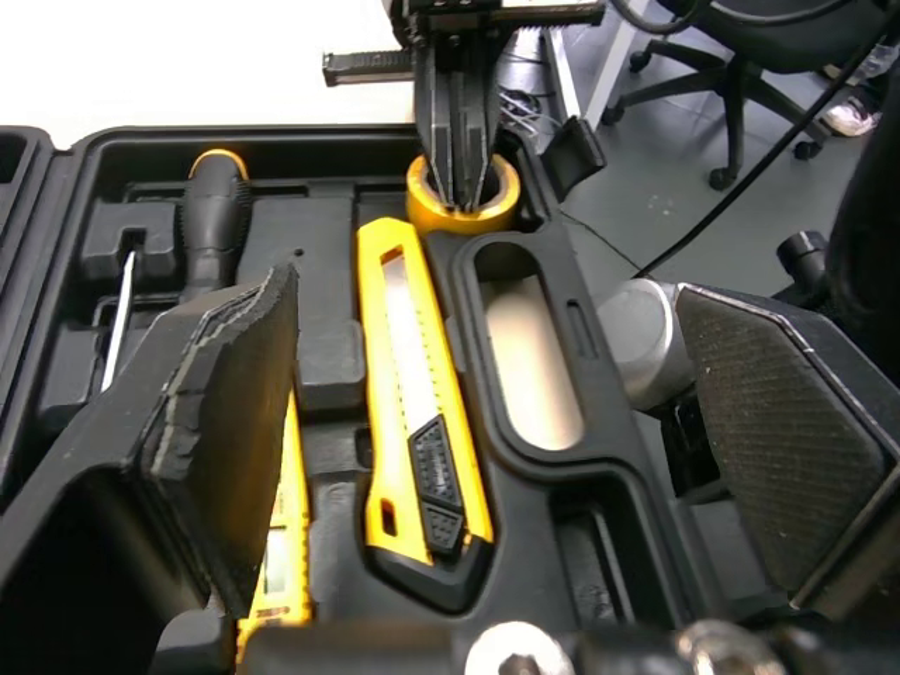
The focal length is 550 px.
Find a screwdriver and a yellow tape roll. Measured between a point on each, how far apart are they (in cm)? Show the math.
Screwdriver: at (217, 196), depth ≈ 22.4 cm
Yellow tape roll: at (426, 211), depth ≈ 23.4 cm
Offset in the image plane ≈ 8.5 cm
Depth offset = 23.4 − 22.4 = 1.0 cm
Distance = √(offset in the image plane² + depth offset²) = √(8.5² + 1.0²) = 8.6 cm
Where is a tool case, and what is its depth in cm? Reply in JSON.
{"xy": [595, 549], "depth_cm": 18.0}
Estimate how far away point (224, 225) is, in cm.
22.1
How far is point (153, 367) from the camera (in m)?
0.062
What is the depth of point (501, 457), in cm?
18.1
